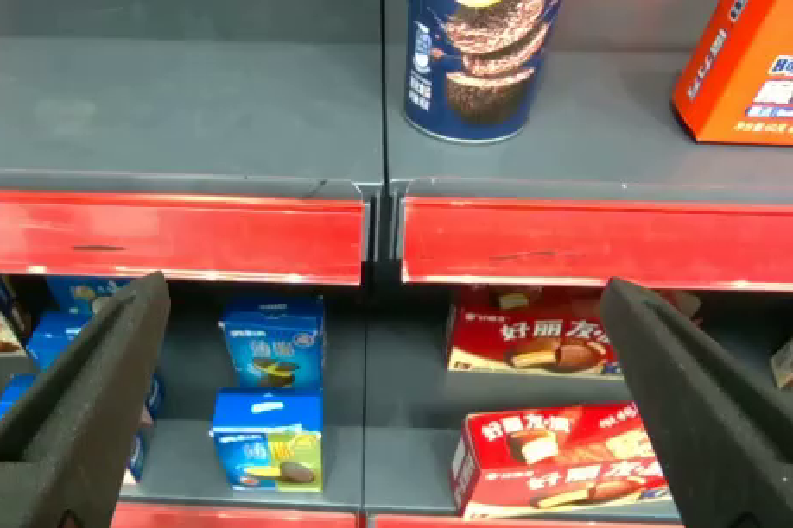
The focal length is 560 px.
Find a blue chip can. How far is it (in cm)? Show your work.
Location: (479, 64)
Opposite edges: (408, 70), (538, 70)
Size in the image = 538 - 408 = 130 px
Physical size ~ 5.9 cm
Distance = focal length * physical size / size in the image = 560 * 5.9 / 130 = 25.4 cm
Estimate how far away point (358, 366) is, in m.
0.649
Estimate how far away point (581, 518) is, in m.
0.544
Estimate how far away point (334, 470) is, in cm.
57.6
